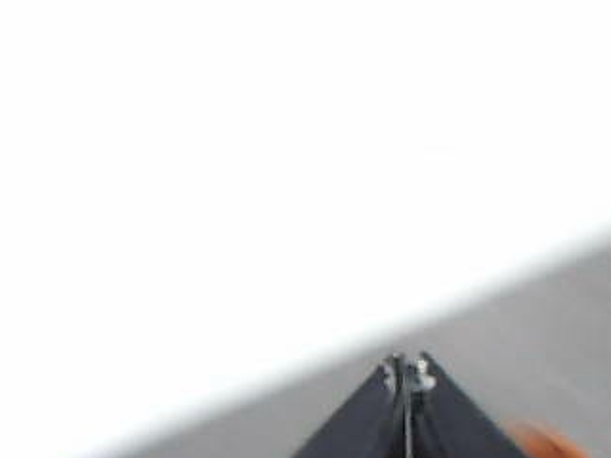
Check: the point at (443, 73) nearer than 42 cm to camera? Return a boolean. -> false
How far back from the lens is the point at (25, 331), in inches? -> The point at (25, 331) sits 31.8 in from the camera.
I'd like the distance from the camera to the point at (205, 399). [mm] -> The range from the camera to the point at (205, 399) is 886 mm.
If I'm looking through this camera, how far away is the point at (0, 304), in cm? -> The point at (0, 304) lies at roughly 79.4 cm from the camera.
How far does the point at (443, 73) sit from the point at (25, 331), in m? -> The point at (25, 331) and the point at (443, 73) are 0.457 m apart.
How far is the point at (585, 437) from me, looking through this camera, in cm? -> Measured from the camera, the point at (585, 437) is 72.3 cm away.
